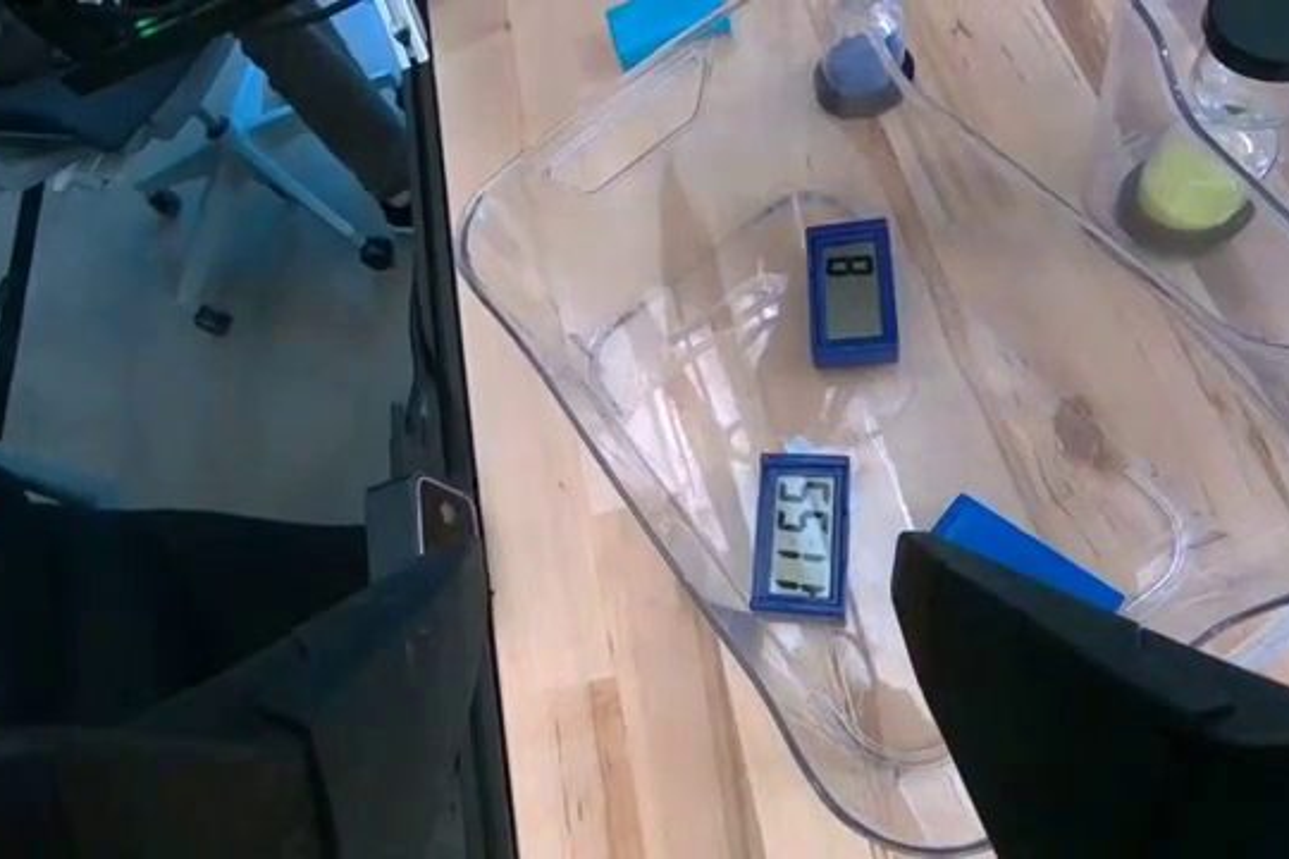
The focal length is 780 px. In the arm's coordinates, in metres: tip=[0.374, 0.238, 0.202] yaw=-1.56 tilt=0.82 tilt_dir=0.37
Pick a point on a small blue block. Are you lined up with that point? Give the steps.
Small blue block: pixel (979, 528)
Spot straight below the gripper: (854, 679)
Offset right in the picture ≈ 0.050 m
Offset up in the picture ≈ 0.048 m
Picture right, in the arm's axes = (cos(yaw), sin(yaw)) = (cos(-1.56), sin(-1.56)) = (0.011, -1.000)
Picture up, in the arm's axes = (-sin(yaw), cos(yaw)) = (1.000, 0.011)
Move = offset right · picture right + offset up · picture up = 0.050 · (0.011, -1.000) + 0.048 · (1.000, 0.011) = (0.049, -0.049) m
New position = tip + move = (0.374, 0.238) + (0.049, -0.049) = (0.423, 0.189) m
Distance to move = √(0.049² + (-0.049)²) = 0.069 m
Lined up (within 0.02 m)? 0.069 ≥ 0.02, so no
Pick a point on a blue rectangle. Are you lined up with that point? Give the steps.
Blue rectangle: pixel (776, 464)
Spot straight below the gripper: (854, 679)
Offset right in the picture ≈ -0.020 m
Offset up in the picture ≈ 0.080 m
Picture right, in the arm's axes = (cos(yaw), sin(yaw)) = (cos(-1.56), sin(-1.56)) = (0.011, -1.000)
Picture up, in the arm's axes = (-sin(yaw), cos(yaw)) = (1.000, 0.011)
Move = offset right · picture right + offset up · picture up = -0.020 · (0.011, -1.000) + 0.080 · (1.000, 0.011) = (0.080, 0.021) m
New position = tip + move = (0.374, 0.238) + (0.080, 0.021) = (0.454, 0.259) m
Distance to move = √(0.080² + 0.021²) = 0.083 m
Lined up (within 0.02 m)? 0.083 ≥ 0.02, so no
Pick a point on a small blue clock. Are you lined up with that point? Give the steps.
Small blue clock: pixel (850, 297)
Spot straight below the gripper: (854, 679)
Offset right in the picture ≈ 0.016 m
Offset up in the picture ≈ 0.152 m
Picture right, in the arm's axes = (cos(yaw), sin(yaw)) = (cos(-1.56), sin(-1.56)) = (0.011, -1.000)
Picture up, in the arm's axes = (-sin(yaw), cos(yaw)) = (1.000, 0.011)
Move = offset right · picture right + offset up · picture up = 0.016 · (0.011, -1.000) + 0.152 · (1.000, 0.011) = (0.152, -0.014) m
New position = tip + move = (0.374, 0.238) + (0.152, -0.014) = (0.526, 0.224) m
Distance to move = √(0.152² + (-0.014)²) = 0.153 m
Lined up (within 0.02 m)? 0.153 ≥ 0.02, so no
